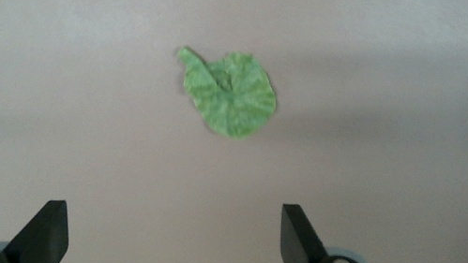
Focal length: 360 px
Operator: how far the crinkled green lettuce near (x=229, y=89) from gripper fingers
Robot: Close to 0.334 metres.
